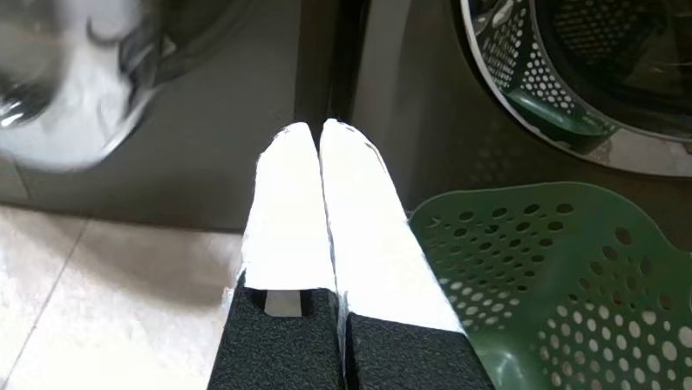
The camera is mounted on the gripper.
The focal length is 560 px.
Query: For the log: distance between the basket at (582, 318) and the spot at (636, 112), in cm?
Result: Just about 27.1 cm.
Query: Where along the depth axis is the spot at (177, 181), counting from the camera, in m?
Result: 0.835 m or so.
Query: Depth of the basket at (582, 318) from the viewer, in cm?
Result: Somewhere near 76.2 cm.
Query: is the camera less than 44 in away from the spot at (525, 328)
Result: yes
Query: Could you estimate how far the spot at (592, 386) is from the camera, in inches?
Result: It's 29.8 in away.
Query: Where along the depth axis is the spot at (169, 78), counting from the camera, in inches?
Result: Maybe 26.7 in.
